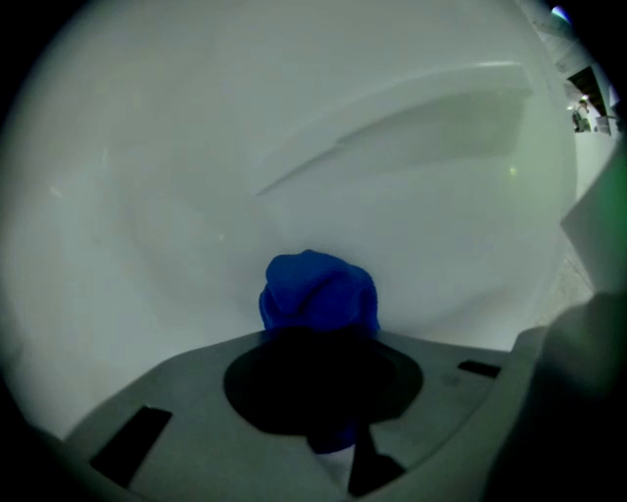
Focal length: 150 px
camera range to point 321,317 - 0.09 meters
